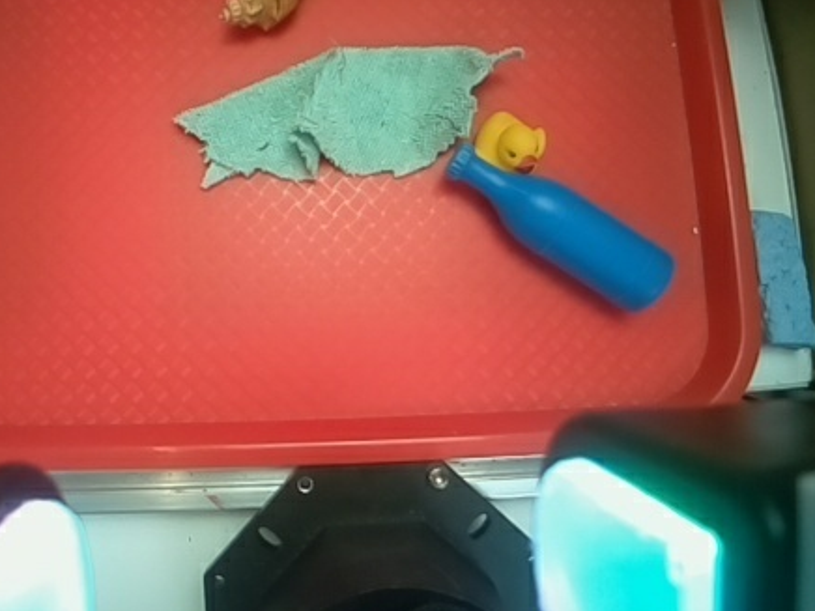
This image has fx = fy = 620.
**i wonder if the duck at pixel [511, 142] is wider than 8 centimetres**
No

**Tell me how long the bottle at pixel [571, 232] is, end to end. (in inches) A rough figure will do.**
About 5 inches.

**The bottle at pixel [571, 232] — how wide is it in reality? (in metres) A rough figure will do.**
Roughly 0.03 metres.

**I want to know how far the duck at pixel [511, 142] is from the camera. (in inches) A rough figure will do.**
The duck at pixel [511, 142] sits about 12 inches away.

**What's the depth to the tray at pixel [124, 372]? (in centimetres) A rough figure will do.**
Roughly 30 centimetres from the viewpoint.

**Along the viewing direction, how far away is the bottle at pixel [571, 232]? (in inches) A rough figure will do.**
Its depth is about 11 inches.

